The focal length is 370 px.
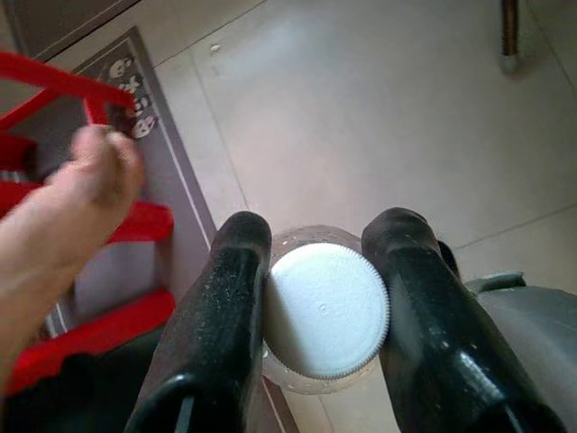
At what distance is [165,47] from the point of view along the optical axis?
0.790 meters

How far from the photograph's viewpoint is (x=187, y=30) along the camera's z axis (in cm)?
77.6

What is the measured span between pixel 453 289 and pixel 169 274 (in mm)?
771

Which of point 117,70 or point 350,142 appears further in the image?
point 117,70

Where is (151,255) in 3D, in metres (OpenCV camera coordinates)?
(-0.299, 0.087, 0.785)

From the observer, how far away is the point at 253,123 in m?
0.722

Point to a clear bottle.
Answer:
[307, 383]

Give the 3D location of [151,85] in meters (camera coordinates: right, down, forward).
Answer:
(-0.304, -0.282, 0.795)

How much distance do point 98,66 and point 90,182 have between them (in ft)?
2.306

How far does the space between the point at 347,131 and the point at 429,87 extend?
15.3 cm

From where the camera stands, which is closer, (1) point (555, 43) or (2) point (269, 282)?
(2) point (269, 282)

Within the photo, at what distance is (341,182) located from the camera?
659mm

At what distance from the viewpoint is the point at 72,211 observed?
0.277 m

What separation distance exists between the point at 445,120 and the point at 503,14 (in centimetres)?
16.2

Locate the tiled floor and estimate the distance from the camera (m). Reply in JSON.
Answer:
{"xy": [361, 117], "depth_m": 0.650}

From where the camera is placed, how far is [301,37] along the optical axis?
696 millimetres

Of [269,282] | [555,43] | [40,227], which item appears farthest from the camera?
[555,43]

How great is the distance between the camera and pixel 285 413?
2.293 ft

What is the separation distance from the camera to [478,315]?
6.0 centimetres
